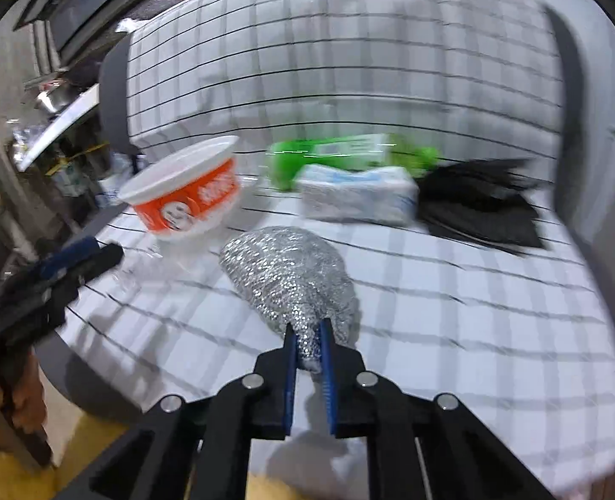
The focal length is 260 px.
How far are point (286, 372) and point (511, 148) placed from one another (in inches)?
14.39

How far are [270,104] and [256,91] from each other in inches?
1.10

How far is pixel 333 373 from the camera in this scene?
0.267ft

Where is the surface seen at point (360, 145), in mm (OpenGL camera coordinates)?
(61, 121, -282)

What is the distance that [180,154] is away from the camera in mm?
298

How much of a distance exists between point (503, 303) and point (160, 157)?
0.534 m

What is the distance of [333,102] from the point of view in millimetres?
301

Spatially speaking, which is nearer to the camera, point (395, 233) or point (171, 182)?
point (171, 182)

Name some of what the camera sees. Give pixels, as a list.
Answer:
- silver foil bag (289, 274)

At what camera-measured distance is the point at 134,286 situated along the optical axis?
226mm

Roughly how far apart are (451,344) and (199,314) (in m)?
0.179

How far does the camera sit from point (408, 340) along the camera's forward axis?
0.504ft

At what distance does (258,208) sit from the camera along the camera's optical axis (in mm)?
291

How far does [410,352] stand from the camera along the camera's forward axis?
0.147m

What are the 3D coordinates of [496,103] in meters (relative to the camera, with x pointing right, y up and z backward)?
(0.235, 0.188, -0.226)

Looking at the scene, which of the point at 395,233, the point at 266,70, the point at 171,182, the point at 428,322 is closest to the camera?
the point at 428,322

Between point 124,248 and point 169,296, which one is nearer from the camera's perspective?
point 169,296

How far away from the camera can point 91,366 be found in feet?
0.504
